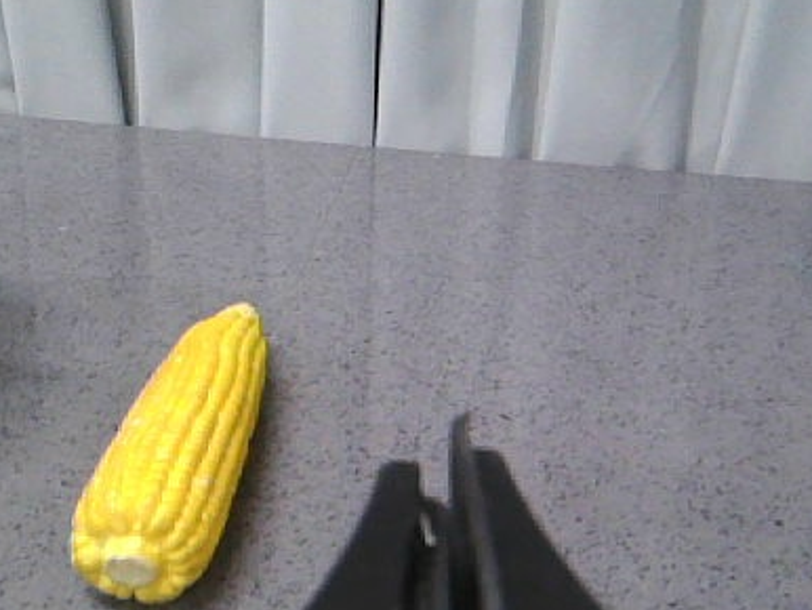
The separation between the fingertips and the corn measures 0.278 metres.
